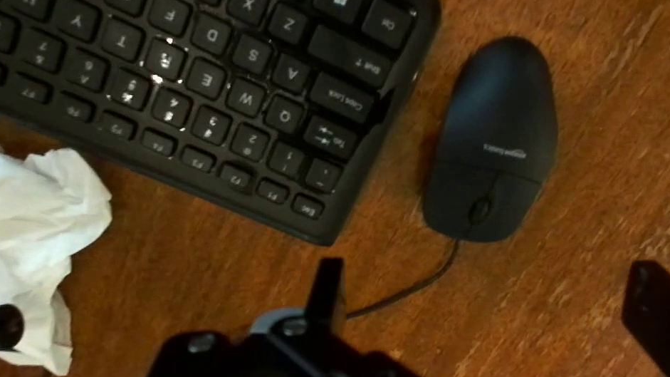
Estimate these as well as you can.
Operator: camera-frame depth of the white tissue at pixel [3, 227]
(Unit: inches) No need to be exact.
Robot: Depth: 10 in.
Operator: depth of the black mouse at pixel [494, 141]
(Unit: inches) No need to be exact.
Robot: Depth: 10 in.
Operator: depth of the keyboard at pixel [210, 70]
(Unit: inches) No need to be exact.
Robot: Depth: 9 in.
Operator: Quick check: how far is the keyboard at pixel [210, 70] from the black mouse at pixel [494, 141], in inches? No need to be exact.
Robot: Best guess: 5 in.
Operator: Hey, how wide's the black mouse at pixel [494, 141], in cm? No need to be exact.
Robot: Somewhere near 6 cm.
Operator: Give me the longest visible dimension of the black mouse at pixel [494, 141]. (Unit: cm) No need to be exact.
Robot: I'd guess 11 cm.
